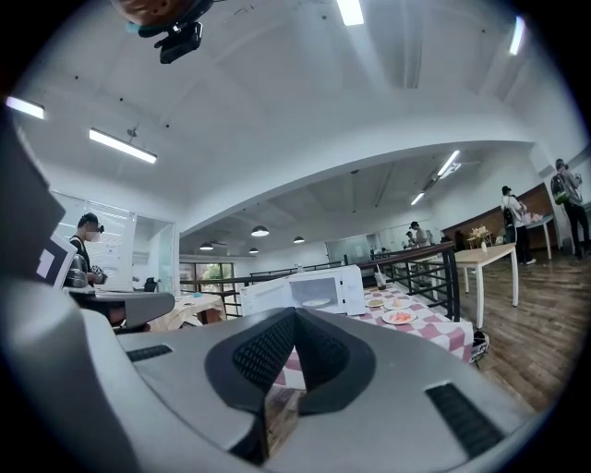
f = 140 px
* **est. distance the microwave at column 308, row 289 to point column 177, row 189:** 3.74 metres
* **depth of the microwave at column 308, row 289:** 0.88 metres
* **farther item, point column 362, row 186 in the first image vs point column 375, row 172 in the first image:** point column 362, row 186 in the first image
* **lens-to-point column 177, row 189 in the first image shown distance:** 2.70 metres
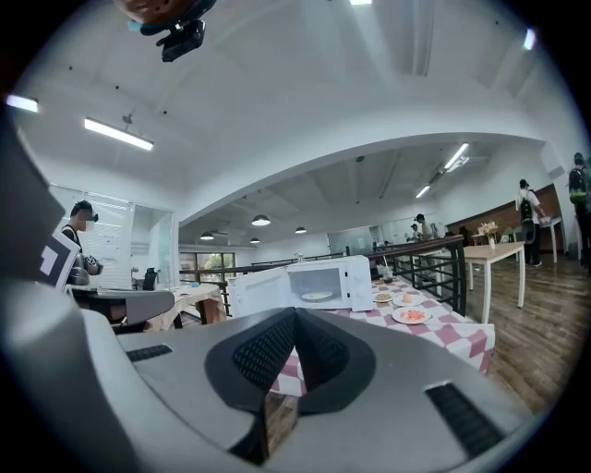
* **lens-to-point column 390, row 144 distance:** 1.20 metres
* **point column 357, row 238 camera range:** 4.35 metres
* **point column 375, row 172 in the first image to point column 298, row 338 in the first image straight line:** 3.77 metres
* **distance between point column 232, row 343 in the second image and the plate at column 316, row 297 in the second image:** 0.75 metres
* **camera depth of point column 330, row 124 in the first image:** 1.60 metres
